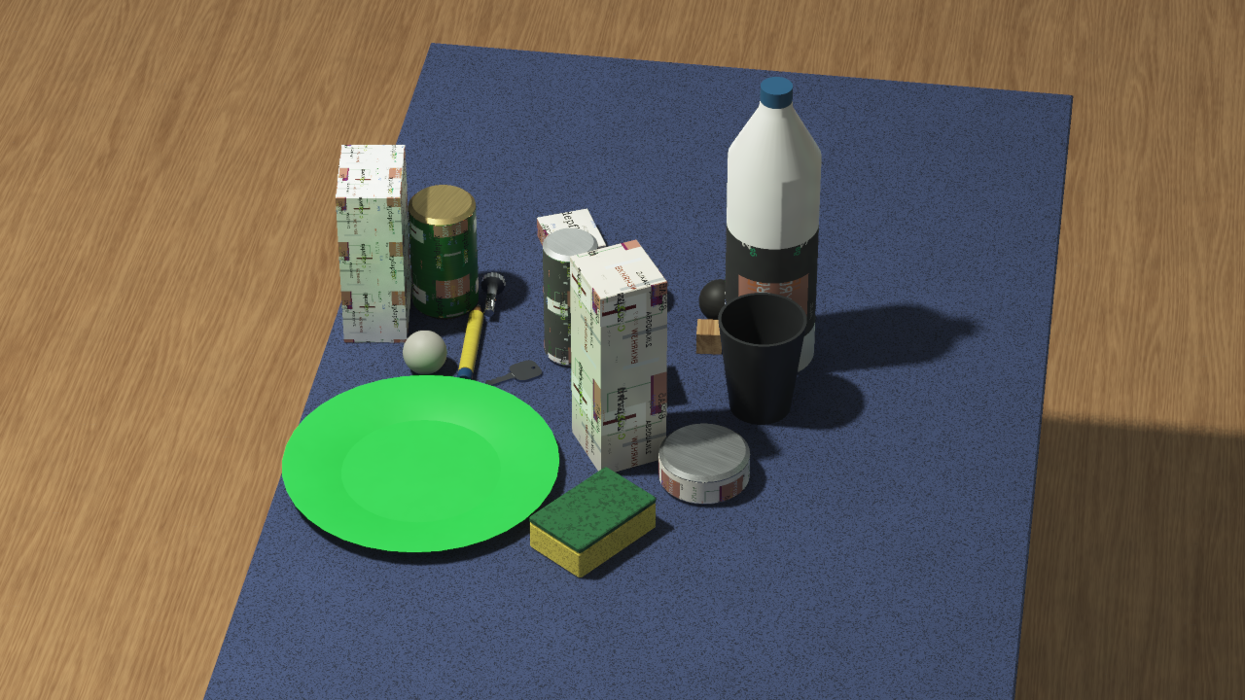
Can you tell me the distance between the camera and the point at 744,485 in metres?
3.464

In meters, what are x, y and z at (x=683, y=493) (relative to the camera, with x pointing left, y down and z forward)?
(-0.056, 0.133, 3.447)

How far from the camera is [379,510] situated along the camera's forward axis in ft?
11.294

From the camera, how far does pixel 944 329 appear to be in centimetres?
366.5

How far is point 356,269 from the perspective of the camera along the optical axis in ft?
11.790

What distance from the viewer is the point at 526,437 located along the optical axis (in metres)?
3.514

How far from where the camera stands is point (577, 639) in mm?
3310

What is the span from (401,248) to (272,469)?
984 millimetres

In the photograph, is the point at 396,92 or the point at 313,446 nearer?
the point at 313,446

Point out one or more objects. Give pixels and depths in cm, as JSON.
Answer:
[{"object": "key", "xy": [519, 373], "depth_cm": 360.5}, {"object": "box", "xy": [373, 243], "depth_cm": 357.4}]

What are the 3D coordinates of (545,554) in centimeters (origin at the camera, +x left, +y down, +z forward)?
(7.1, 18.7, 339.4)

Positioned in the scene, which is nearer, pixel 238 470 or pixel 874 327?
pixel 874 327

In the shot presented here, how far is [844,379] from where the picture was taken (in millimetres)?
3602

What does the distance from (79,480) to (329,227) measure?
0.583m

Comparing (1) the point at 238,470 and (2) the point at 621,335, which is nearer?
(2) the point at 621,335

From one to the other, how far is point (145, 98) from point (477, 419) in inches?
68.05

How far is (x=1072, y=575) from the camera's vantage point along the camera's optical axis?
4352 mm

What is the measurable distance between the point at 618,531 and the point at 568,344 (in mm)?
278
